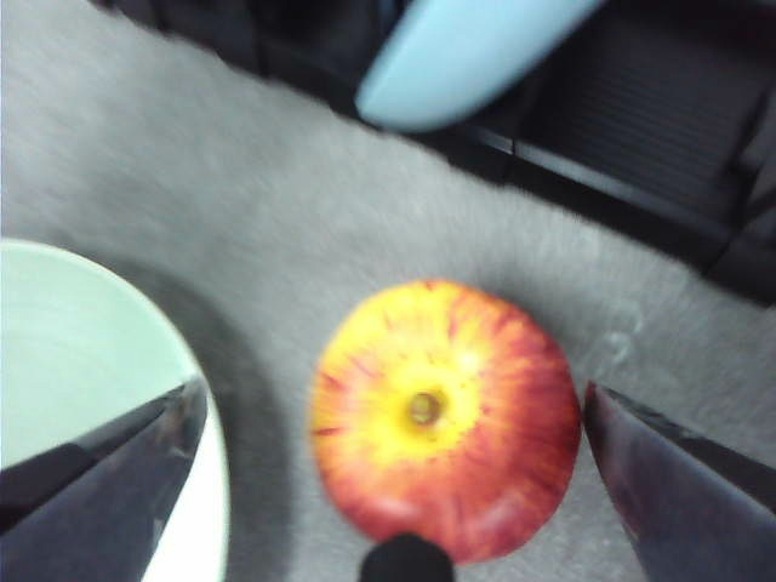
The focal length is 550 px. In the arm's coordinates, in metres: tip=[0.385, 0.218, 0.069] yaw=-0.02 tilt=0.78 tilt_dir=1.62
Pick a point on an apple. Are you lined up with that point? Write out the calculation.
Apple: at (449, 414)
Going straight down, the gripper lands at: (397, 394)
Error right in the picture ≈ 0.012 m
Error up in the picture ≈ -0.007 m
Picture right, in the arm's axes = (cos(yaw), sin(yaw)) = (cos(-0.02), sin(-0.02)) = (1.000, -0.020)
Picture up, in the arm's axes = (-sin(yaw), cos(yaw)) = (0.020, 1.000)
Move = error right × picture right + error up × picture up = 0.012 × (1.000, -0.020) + (-0.007) × (0.020, 1.000) = (0.012, -0.007) m
Target = tip + move = (0.385, 0.218) + (0.012, -0.007) = (0.397, 0.211) m
Distance to move = √(0.012² + (-0.007)²) = 0.014 m
Lined up (within 0.02 m)? 0.014 < 0.02, so yes
